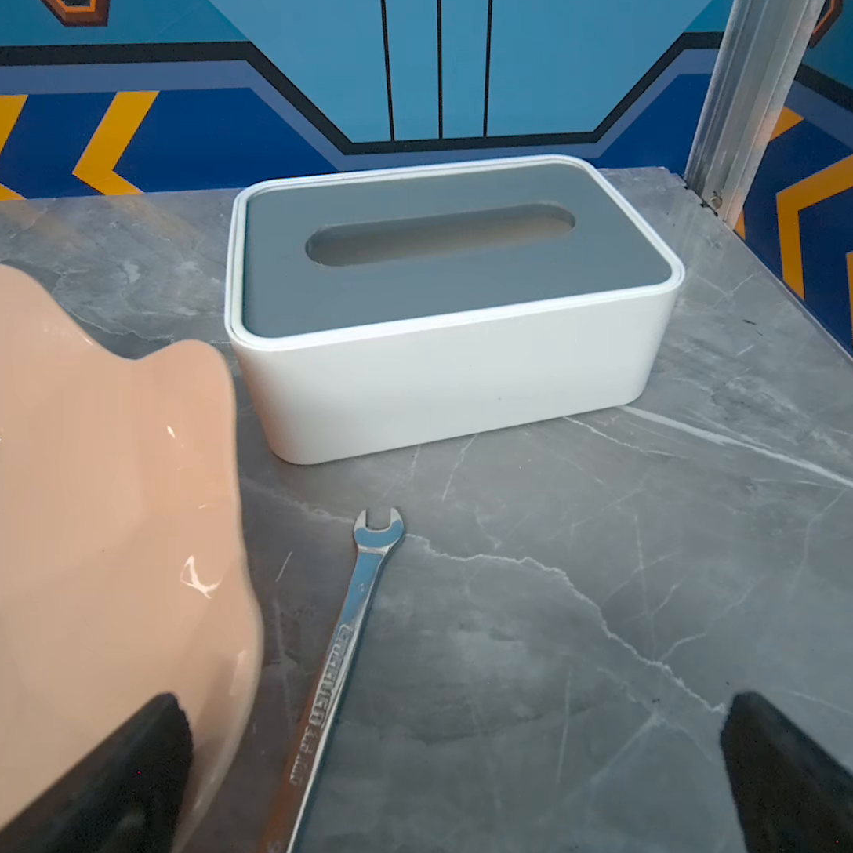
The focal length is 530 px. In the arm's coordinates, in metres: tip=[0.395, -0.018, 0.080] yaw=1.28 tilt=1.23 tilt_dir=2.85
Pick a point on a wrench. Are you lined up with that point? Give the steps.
Wrench: pixel (374, 542)
Going straight down, the gripper lands at: (453, 805)
Offset right in the image ≈ -0.030 m
Offset up in the image ≈ 0.076 m
Image right, in the arm's axes = (cos(yaw), sin(yaw)) = (cos(1.28), sin(1.28)) = (0.287, 0.958)
Image up, in the arm's axes = (-sin(yaw), cos(yaw)) = (-0.958, 0.287)
Move = offset right * image right + offset up * image up = -0.030 * (0.287, 0.958) + 0.076 * (-0.958, 0.287) = (-0.081, -0.007) m
New position = tip + move = (0.395, -0.018) + (-0.081, -0.007) = (0.314, -0.025) m
Distance to move = sqrt((-0.081)^2 + (-0.007)^2) = 0.081 m
Lined up (within 0.02 m)? 0.081 >= 0.02, so no
